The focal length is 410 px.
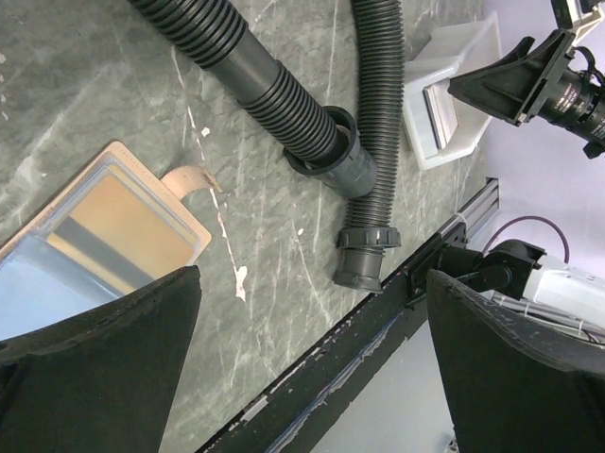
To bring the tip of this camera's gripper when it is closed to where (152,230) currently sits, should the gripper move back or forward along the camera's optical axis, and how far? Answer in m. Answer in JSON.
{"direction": "forward", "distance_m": 0.145}

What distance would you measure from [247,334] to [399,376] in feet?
1.110

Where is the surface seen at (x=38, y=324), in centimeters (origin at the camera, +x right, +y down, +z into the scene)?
(-15.9, 5.9, 25.4)

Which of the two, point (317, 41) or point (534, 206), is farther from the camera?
point (534, 206)

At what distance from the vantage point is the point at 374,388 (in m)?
0.569

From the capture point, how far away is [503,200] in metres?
0.841

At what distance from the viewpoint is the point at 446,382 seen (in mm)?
120

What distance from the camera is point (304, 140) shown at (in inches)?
13.35

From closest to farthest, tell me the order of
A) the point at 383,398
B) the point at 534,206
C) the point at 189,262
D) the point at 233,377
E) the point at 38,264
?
the point at 38,264 → the point at 189,262 → the point at 233,377 → the point at 383,398 → the point at 534,206

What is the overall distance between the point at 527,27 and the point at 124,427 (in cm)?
82.0

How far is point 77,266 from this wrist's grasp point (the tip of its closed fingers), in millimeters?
184

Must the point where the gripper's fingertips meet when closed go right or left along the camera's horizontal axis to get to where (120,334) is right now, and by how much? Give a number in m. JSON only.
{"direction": "left", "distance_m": 0.045}

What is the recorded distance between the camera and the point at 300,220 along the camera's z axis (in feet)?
1.349

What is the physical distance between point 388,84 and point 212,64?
214 millimetres

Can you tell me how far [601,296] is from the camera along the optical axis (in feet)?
1.610

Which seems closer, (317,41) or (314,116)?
(314,116)

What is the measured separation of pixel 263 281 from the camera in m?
0.387

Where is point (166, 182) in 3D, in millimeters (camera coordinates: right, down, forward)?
(-97, -32, 300)

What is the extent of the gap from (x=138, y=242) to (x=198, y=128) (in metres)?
0.096

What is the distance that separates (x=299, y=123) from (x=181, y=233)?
12.4 cm

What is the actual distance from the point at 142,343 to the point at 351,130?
0.947ft

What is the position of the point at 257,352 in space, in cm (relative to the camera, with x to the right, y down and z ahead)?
(-4.3, 12.2, 39.6)

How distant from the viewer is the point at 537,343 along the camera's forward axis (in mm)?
78

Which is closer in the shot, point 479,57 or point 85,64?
point 85,64

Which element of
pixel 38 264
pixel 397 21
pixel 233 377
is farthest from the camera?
pixel 397 21

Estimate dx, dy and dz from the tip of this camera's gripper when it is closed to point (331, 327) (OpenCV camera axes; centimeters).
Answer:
(3.1, 10.0, 32.8)

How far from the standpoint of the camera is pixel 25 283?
0.245m
